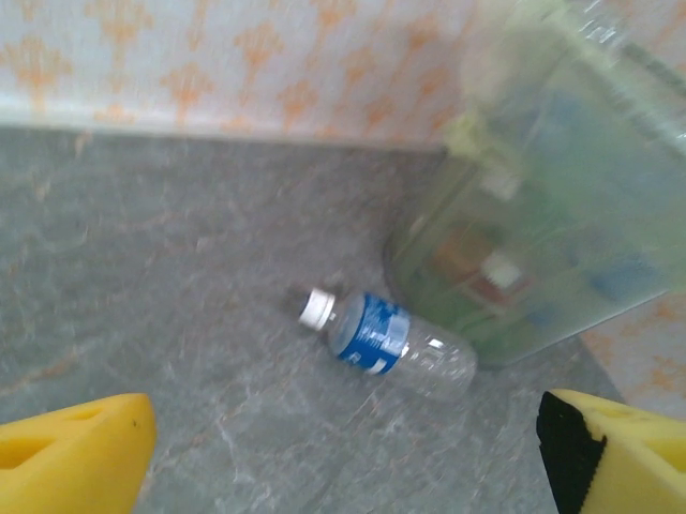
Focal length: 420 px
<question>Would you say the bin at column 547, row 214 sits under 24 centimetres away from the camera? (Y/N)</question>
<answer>N</answer>
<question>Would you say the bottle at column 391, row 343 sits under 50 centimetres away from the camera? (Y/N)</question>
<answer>Y</answer>
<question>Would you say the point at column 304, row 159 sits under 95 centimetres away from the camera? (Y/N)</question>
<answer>Y</answer>
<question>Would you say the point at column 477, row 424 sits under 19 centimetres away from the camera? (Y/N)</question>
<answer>N</answer>
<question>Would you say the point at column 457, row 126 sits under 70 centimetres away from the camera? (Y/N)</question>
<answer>Y</answer>
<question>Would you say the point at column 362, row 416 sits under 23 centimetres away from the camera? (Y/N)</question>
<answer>N</answer>
